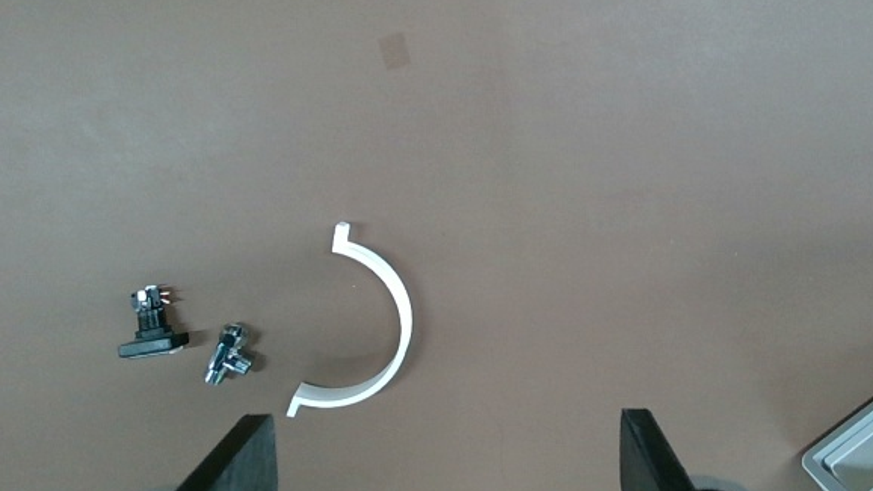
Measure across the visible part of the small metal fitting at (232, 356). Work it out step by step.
Real span ≈ 3.5 cm
Edge pixels: (215, 350), (250, 362)
Span in the image = √((250 − 215)² + (362 − 350)²) = 37 px
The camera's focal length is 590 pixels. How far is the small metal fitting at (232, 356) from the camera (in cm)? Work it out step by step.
Depth = focal length × real span / span in the image = 590 × 3.5 / 37 = 55.8 cm
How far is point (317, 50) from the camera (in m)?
0.539
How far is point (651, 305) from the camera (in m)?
0.567
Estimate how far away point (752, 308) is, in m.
0.567
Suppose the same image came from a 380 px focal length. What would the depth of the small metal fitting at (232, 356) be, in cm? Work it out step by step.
Depth = focal length × real span / span in the image = 380 × 3.5 / 37 = 35.9 cm
